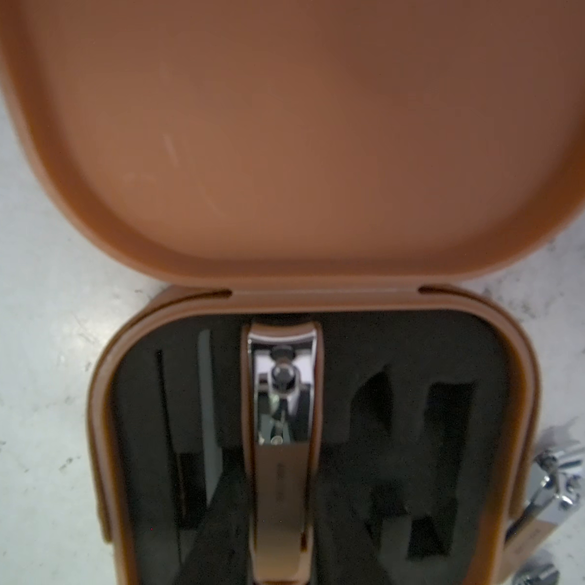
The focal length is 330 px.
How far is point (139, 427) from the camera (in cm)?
7.7
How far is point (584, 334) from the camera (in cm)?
9.0
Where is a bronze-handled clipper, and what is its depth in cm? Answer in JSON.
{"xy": [283, 456], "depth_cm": 7.6}
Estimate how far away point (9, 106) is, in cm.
6.1
